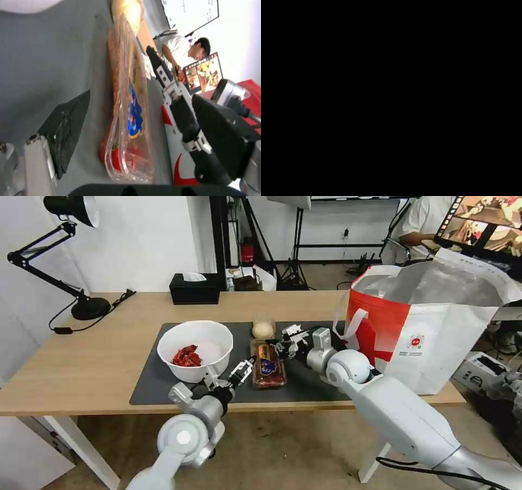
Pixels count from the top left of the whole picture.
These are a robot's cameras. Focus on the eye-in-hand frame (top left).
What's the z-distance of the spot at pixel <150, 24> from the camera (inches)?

120.3 inches

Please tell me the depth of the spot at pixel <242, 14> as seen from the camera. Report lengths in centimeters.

262.7 centimeters

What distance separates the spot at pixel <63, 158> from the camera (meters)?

0.083 meters

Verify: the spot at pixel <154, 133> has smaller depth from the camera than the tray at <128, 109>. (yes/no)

no

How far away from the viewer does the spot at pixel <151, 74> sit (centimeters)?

40.9 centimeters

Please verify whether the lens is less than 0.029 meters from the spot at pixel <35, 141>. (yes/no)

no

